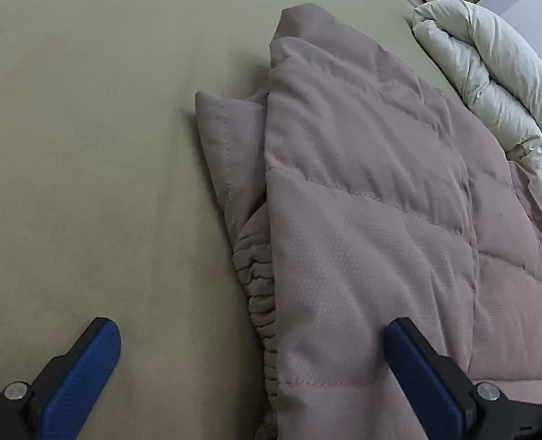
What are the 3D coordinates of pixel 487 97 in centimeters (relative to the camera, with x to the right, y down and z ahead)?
(54.4, -30.4, 67.1)

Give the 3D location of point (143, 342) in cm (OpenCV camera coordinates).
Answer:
(-4.5, 4.4, 10.7)

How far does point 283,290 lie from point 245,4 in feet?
0.95

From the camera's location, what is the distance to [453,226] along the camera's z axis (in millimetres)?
152

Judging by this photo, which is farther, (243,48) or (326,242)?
(243,48)

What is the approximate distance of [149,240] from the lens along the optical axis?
0.417 ft

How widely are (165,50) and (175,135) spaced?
0.07 m

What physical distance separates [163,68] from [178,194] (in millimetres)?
89

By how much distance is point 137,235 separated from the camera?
0.410 feet

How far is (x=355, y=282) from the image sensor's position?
0.11m

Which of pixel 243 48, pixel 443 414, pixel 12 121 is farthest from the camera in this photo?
pixel 243 48

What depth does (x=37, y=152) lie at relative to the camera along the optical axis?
113mm

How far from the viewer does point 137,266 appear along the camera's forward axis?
0.391ft

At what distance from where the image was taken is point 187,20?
0.21 meters

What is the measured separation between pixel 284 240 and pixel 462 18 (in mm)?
906

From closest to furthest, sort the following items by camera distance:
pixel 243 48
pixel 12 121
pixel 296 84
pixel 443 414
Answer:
pixel 443 414, pixel 12 121, pixel 296 84, pixel 243 48

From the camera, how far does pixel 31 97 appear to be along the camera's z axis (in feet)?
0.40

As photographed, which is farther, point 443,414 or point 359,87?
point 359,87

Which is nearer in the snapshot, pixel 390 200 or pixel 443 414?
pixel 443 414

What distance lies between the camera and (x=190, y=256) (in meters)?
0.13

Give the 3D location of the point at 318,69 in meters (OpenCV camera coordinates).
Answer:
(0.026, -0.082, 0.168)

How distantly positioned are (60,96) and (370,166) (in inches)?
5.89

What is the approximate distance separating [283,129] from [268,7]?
0.808 feet
